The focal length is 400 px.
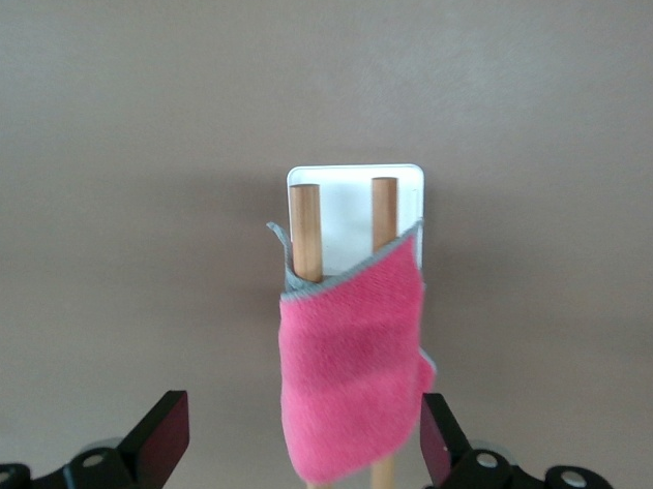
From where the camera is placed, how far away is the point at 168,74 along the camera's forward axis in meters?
0.314

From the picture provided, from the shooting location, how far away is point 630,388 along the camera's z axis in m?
0.340

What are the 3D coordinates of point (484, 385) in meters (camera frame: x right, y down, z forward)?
(0.142, 0.126, 0.355)

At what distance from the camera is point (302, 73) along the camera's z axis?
303mm

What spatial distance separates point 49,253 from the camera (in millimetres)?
370

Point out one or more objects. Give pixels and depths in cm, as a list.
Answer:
- fuzzy magenta cloth (349, 374): 22.3 cm
- small white tray (354, 193): 31.9 cm

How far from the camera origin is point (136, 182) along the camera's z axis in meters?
0.341

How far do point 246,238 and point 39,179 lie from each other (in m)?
0.190

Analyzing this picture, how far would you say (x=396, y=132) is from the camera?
306 mm

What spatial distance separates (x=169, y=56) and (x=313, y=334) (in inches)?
9.66

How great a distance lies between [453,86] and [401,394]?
0.718ft

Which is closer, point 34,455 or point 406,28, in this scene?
point 406,28

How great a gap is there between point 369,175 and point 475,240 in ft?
0.329

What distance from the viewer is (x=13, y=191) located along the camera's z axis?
357mm

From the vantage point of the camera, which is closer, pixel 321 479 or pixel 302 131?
pixel 321 479

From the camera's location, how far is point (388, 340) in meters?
0.227

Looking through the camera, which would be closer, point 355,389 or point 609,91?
point 355,389

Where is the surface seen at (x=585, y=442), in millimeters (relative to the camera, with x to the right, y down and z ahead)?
(237, 182, 359)
